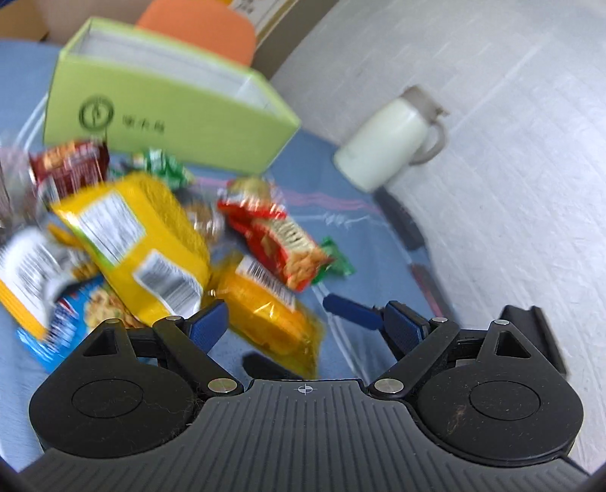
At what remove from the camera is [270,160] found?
353 millimetres

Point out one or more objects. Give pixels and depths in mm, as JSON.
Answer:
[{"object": "green open box", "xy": [163, 110], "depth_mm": 219}, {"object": "long yellow corn packet", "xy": [264, 302], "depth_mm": 199}, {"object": "cream thermos jug", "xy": [394, 139], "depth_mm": 545}, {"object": "red peanut packet", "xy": [280, 238], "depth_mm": 252}, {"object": "big yellow bag", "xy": [139, 242], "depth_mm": 137}]

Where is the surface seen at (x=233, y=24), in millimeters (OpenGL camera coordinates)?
(-205, 578, -589)

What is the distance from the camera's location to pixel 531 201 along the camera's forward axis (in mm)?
440

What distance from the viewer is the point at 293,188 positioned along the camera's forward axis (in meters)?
0.42

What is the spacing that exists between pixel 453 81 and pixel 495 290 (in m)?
0.51

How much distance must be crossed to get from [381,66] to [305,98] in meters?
0.31

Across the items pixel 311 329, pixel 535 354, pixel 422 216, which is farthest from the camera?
pixel 422 216

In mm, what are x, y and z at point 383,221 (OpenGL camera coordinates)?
(160, 34, -587)

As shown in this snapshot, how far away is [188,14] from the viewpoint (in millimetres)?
497

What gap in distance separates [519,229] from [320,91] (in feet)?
2.44

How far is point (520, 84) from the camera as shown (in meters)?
0.44

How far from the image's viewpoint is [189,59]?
1.031 feet

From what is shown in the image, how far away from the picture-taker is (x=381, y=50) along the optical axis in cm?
71.0

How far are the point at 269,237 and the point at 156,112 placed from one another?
0.16 metres

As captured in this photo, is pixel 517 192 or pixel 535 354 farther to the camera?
pixel 517 192

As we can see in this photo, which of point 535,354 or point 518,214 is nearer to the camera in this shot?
point 535,354

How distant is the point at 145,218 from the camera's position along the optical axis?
0.15 m
